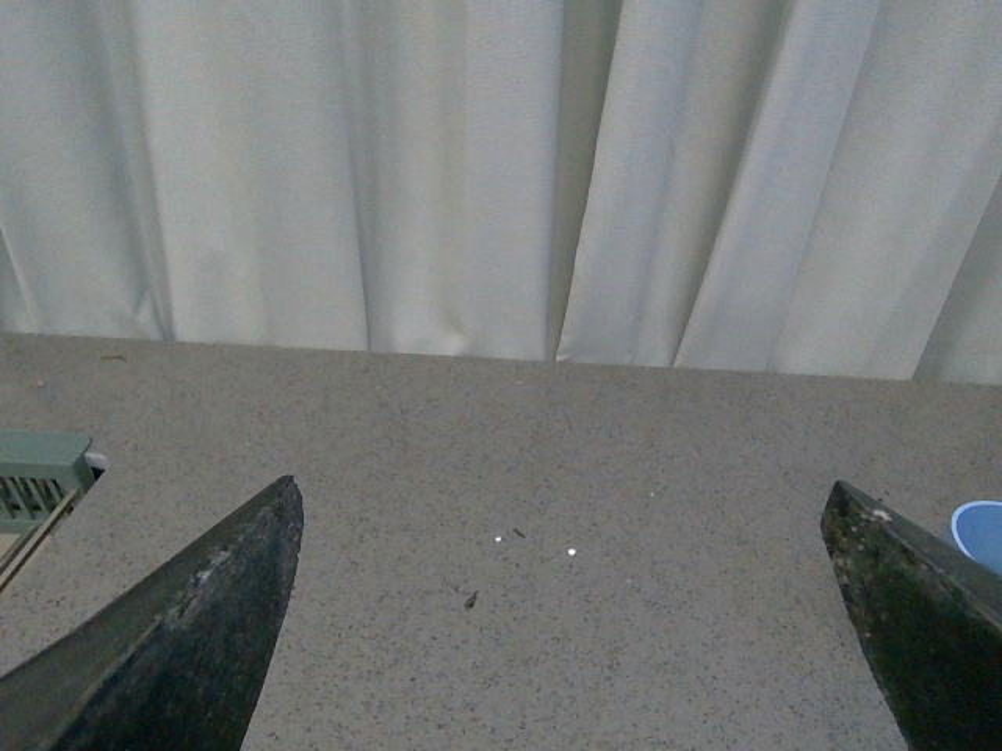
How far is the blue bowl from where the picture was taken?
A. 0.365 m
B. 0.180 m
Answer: A.
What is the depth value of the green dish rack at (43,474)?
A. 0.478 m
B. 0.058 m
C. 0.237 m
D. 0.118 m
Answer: A.
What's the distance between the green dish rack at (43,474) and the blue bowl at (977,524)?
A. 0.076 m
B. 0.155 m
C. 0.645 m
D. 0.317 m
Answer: C.
